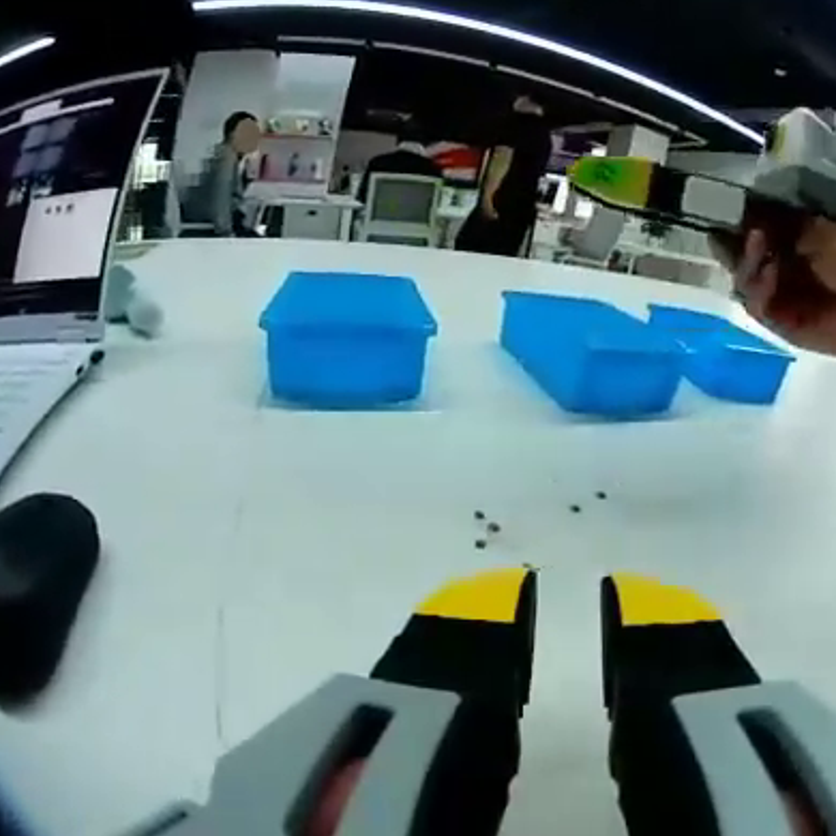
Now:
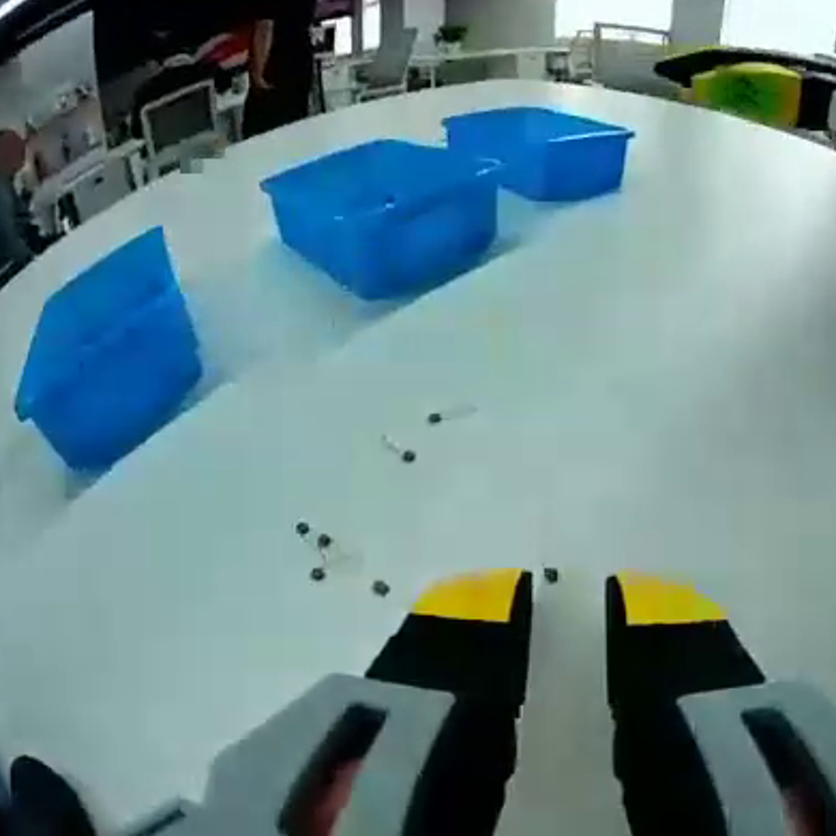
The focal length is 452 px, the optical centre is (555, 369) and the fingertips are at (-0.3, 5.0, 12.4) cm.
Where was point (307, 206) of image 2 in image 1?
[532, 324]
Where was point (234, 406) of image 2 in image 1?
[441, 427]
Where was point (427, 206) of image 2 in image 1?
[626, 361]
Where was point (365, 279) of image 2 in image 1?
[567, 392]
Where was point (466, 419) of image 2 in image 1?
[622, 507]
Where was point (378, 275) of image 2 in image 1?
[577, 393]
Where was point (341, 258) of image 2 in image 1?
[552, 369]
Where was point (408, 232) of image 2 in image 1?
[607, 374]
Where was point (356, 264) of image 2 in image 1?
[563, 378]
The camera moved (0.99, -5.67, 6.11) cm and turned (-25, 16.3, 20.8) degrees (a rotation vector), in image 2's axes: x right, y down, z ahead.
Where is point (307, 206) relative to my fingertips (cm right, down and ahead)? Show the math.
Match in image 1: (532, 324)
Lens distortion: too large to triangulate
Depth by eye ≈ 23.4 cm
Right of the camera ≈ -15.2 cm
Down from the camera ≈ -10.0 cm
Offset = (right, down, depth) − fingertips = (-15.2, -10.0, 23.4) − (-0.3, 5.0, 12.4) = (-14.9, -15.0, 11.0) cm
Is that point where the fingertips would close? no
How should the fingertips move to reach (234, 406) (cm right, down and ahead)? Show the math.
Match in image 1: (441, 427)
Lens distortion: significant, but it mostly cancels in the depth
With the camera's turn undone = (441, 427) rotated by (25, -16.3, -20.8) degrees = (281, 293)
Shift in y = 293 − 406 = -113 px
Pixels from centre = 293 − 369 = -76 px
Depth = (focal length × move down − pixels from centre × move ahead) / shift = (452 × (-5.67) − (-76) × 6.11) / (-113) = (-2562.84 − (-464.36)) / (-113) = -2098.48 / (-113) = 18.6 cm
Right of the camera ≈ -16.2 cm
Down from the camera ≈ 1.9 cm
Offset = (right, down, depth) − fingertips = (-16.2, 1.9, 18.6) − (-0.3, 5.0, 12.4) = (-15.9, -3.1, 6.2) cm
Is that point where the fingertips would close? no
